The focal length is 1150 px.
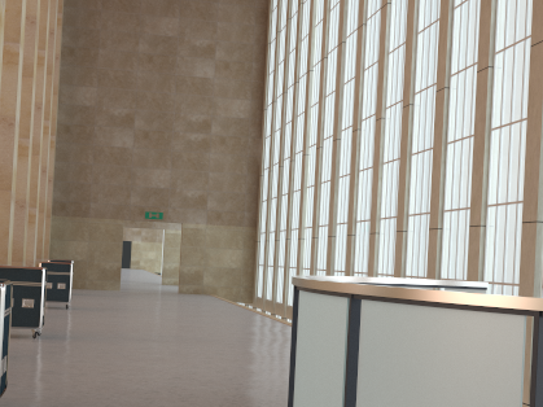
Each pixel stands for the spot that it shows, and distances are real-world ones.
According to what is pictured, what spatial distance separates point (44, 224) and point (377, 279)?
38551 mm

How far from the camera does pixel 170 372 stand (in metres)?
19.1

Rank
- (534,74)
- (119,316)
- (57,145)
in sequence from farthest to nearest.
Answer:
(57,145)
(119,316)
(534,74)

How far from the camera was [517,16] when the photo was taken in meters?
23.8

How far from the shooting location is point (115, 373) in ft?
60.7

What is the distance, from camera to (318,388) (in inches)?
403

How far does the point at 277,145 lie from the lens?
56.4m

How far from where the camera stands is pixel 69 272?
38.4 meters

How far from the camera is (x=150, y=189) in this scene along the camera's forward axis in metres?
60.8

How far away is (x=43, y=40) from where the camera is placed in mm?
46100

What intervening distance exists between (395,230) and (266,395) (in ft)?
55.6

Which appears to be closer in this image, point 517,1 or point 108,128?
point 517,1

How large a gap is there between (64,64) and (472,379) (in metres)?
54.6

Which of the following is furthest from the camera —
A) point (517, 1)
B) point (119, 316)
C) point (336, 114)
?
point (336, 114)

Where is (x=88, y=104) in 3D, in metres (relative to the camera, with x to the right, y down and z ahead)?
(-9.38, -5.10, 60.50)

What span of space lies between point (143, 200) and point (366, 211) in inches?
1022

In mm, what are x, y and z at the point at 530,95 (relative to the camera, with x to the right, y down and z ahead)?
(5109, -2138, 22372)

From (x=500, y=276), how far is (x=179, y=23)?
40.3m

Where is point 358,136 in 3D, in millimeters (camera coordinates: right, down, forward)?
(2888, -2209, 38015)

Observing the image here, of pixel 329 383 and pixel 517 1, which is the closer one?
pixel 329 383

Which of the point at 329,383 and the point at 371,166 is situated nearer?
the point at 329,383

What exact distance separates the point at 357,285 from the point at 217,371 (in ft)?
35.2

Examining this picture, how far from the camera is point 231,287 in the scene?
6118 centimetres
